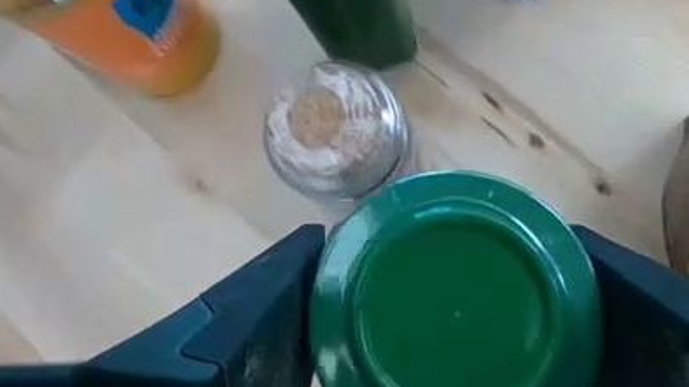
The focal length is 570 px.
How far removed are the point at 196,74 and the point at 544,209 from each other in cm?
16.7

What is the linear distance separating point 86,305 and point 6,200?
0.189ft

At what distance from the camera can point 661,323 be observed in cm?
7.0

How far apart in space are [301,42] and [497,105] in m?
0.078

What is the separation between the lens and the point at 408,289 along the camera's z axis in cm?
8.5

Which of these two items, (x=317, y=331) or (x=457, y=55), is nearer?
(x=317, y=331)

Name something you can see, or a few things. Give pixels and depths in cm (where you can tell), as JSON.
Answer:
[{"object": "small cork-topped glass jar", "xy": [333, 130]}, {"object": "green-lidded jar", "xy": [455, 310], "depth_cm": 8.4}]

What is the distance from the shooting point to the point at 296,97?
148mm

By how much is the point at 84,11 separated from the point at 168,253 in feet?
0.300

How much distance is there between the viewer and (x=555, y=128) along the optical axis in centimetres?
18.9

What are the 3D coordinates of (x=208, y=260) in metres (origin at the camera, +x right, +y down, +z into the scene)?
(-0.049, 0.024, 0.213)

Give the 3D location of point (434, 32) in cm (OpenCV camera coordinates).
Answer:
(3.4, -6.0, 20.4)

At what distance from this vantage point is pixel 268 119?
150 mm

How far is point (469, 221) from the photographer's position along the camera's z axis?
3.32 inches

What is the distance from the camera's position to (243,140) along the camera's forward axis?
21.6cm

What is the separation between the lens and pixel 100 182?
229mm

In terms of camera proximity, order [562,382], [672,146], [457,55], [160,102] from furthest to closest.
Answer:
[160,102] → [457,55] → [672,146] → [562,382]

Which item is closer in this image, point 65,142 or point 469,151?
point 469,151
